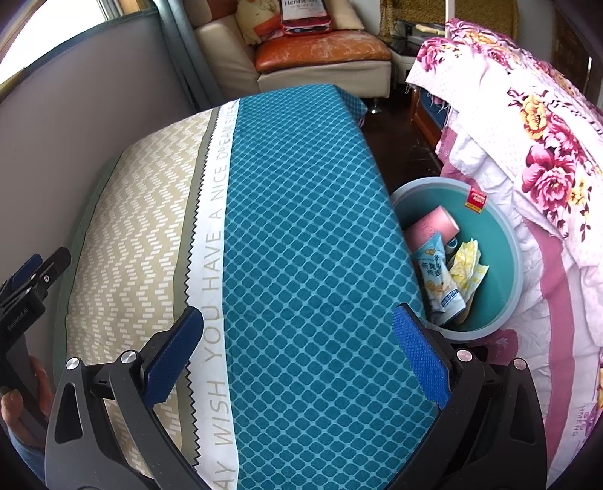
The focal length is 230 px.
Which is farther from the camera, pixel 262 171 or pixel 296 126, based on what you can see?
pixel 296 126

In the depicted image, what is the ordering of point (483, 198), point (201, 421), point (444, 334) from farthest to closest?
1. point (483, 198)
2. point (444, 334)
3. point (201, 421)

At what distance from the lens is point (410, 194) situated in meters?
0.304

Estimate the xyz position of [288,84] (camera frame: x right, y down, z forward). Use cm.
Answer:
(-3.9, -73.9, 89.9)

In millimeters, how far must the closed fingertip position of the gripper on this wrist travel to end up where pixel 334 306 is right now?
73

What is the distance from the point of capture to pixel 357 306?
0.619 ft

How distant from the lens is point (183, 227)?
0.269 m

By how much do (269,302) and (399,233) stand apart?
0.141 meters

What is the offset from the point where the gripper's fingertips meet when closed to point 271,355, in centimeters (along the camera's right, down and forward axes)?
(-2.3, 5.9, 5.3)

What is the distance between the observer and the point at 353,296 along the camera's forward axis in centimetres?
19.4

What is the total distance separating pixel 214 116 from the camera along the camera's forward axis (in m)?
0.399

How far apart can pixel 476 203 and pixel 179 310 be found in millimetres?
437

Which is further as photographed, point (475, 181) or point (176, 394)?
point (475, 181)

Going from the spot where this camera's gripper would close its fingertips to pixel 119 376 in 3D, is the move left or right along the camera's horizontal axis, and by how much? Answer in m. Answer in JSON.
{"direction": "left", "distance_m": 0.061}

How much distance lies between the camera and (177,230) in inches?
10.59

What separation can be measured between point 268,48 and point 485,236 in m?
1.228

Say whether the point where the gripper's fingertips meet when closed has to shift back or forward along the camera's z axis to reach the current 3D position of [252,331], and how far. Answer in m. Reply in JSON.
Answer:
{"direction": "forward", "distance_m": 0.064}

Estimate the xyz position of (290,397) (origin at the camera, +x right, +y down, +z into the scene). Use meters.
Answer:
(-0.006, 0.128, 0.162)

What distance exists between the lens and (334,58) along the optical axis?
30.75 inches

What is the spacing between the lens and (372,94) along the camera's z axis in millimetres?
958

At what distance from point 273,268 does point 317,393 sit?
0.400 feet

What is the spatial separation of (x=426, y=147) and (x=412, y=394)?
1.105 meters

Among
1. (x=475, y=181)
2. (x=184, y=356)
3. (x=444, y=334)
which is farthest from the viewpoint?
(x=475, y=181)

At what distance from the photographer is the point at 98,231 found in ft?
1.035

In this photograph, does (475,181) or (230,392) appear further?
(475,181)

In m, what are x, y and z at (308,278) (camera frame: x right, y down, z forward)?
(0.010, 0.032, 0.209)

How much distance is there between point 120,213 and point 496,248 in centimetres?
63.4
